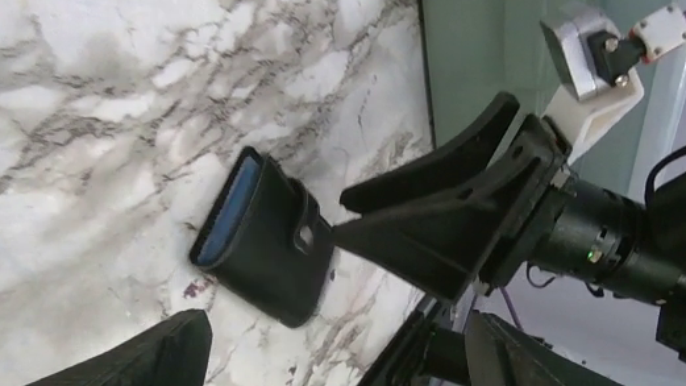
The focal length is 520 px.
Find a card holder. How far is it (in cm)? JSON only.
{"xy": [263, 241], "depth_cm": 28.2}
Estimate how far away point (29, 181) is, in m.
0.19
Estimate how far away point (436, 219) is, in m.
0.27
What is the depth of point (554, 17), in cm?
25.1
